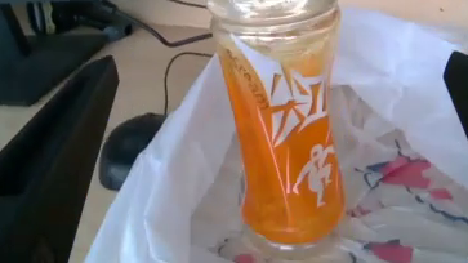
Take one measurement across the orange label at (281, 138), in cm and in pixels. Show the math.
True size ≈ 4.9 cm
Edges: (240, 142), (331, 135)
Size in the image = √((331 - 240)² + (142 - 135)²) = 91 px
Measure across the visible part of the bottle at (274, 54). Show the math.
True size ≈ 5.4 cm
Edges: (219, 56), (333, 53)
Size in the image = √((333 - 219)² + (56 - 53)²) = 114 px
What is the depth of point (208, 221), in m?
0.31
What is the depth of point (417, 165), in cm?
34.3
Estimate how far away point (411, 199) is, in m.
0.32
